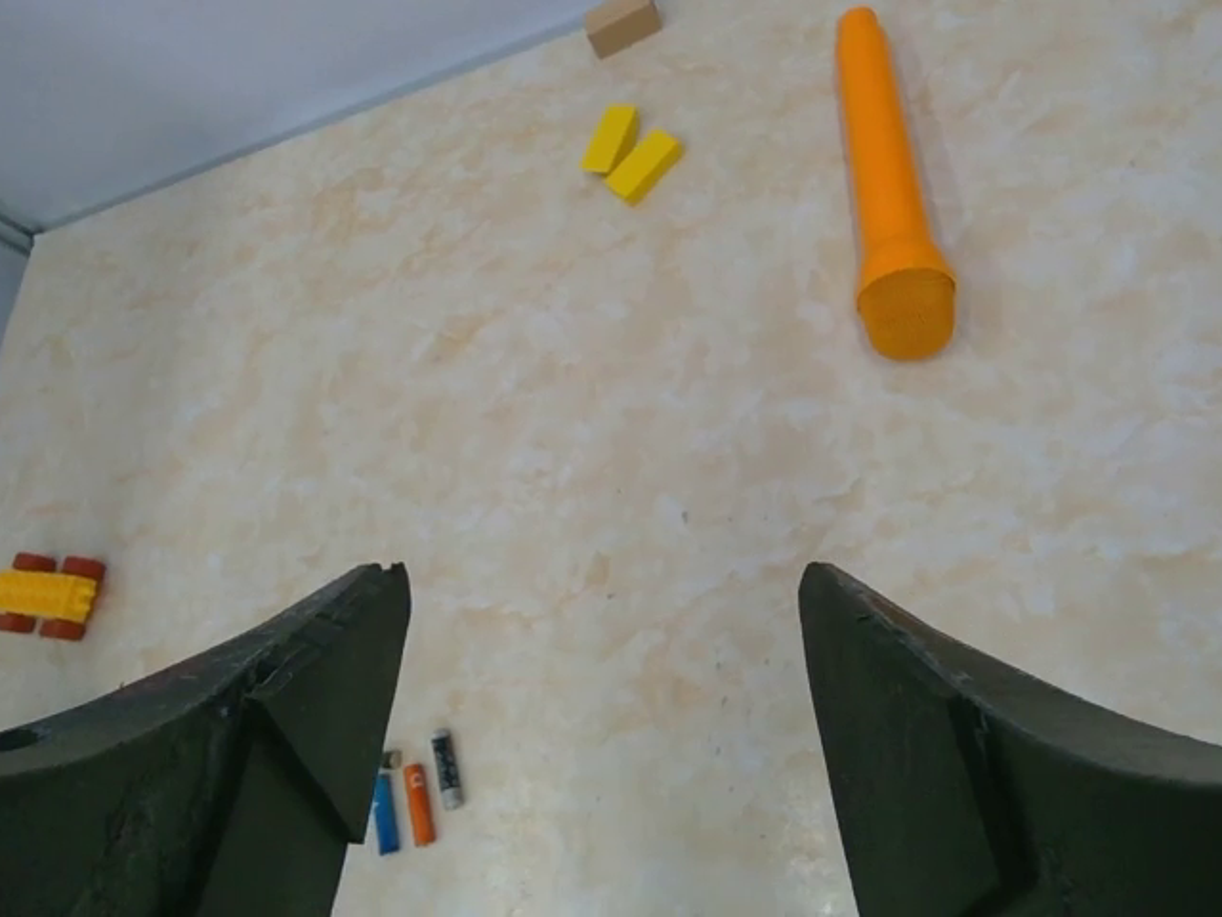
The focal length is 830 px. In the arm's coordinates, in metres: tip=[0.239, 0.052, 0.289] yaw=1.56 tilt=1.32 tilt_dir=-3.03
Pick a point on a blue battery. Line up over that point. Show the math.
Blue battery: at (388, 845)
Where the gripper would land: (853, 735)
Error right in the picture ≈ -0.256 m
Error up in the picture ≈ -0.049 m
Picture right, in the arm's axes = (cos(yaw), sin(yaw)) = (cos(1.56), sin(1.56)) = (0.011, 1.000)
Picture up, in the arm's axes = (-sin(yaw), cos(yaw)) = (-1.000, 0.011)
Move = error right × picture right + error up × picture up = -0.256 × (0.011, 1.000) + (-0.049) × (-1.000, 0.011) = (0.046, -0.257) m
Goal = tip + move = (0.239, 0.052) + (0.046, -0.257) = (0.285, -0.205) m
Length of the move = √(0.046² + (-0.257)²) = 0.261 m
Lined up before moving (within 0.02 m)? 0.261 ≥ 0.02, so no
